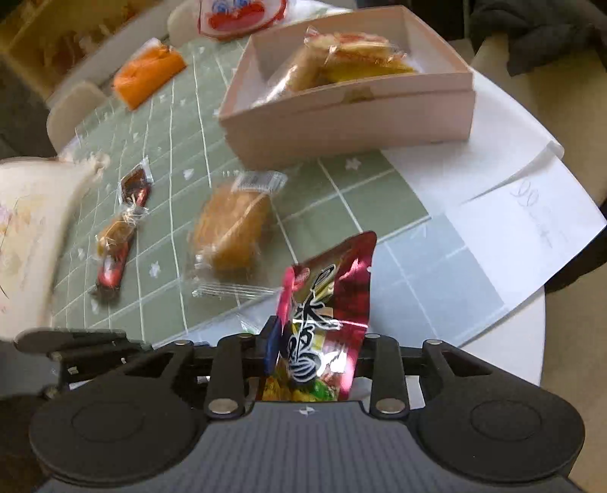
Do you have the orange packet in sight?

Yes.

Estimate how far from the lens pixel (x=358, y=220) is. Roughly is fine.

8 in.

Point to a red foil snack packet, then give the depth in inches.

(x=326, y=303), 4 in

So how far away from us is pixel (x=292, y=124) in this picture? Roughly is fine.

8 in.

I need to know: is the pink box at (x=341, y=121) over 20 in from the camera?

No.

